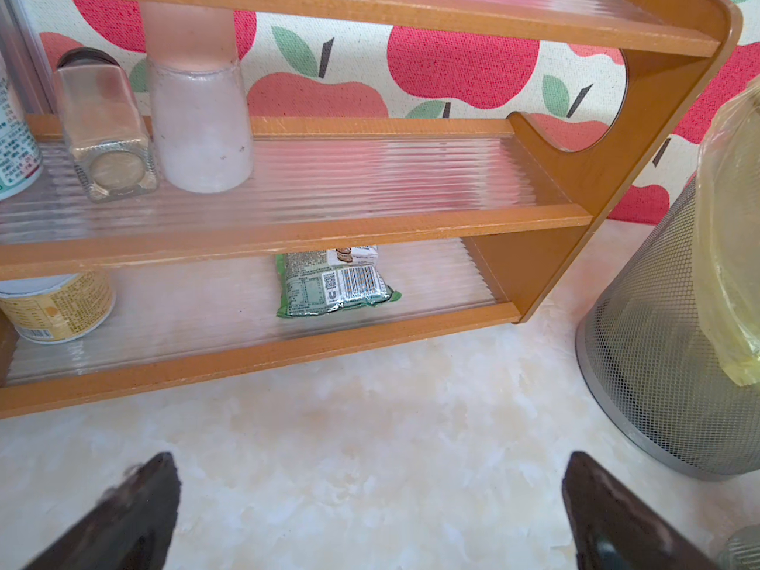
Input: Which direction, left or right, do you sweep the green packet @ (331, 280) to get it closer to the gripper, as the camera sees it?
Options: left | right
Output: right
Input: To tap the green packet @ (331, 280) on the edge farthest from the gripper, which edge should the gripper aim for, left or right as seen by the camera?
Options: left | right
Output: left
